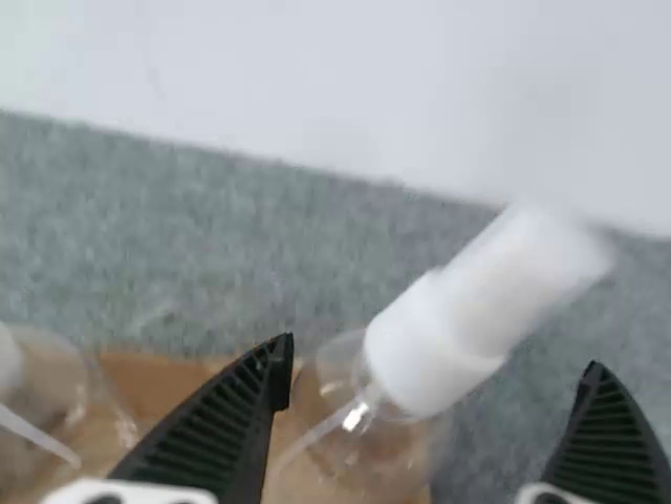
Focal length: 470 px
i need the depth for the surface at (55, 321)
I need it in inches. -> Approx. 10.6 in.
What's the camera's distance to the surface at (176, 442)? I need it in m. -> Approx. 0.086 m.
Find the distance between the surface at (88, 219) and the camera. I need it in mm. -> Approx. 309 mm.
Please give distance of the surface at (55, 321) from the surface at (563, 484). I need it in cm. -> Approx. 27.8 cm.
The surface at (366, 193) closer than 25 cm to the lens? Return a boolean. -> False
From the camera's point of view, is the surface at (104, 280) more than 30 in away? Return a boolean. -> False
